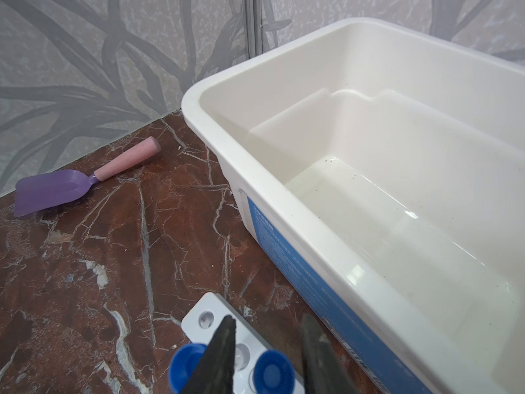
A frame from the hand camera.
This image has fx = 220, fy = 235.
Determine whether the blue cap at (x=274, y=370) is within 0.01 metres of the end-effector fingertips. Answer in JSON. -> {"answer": false}
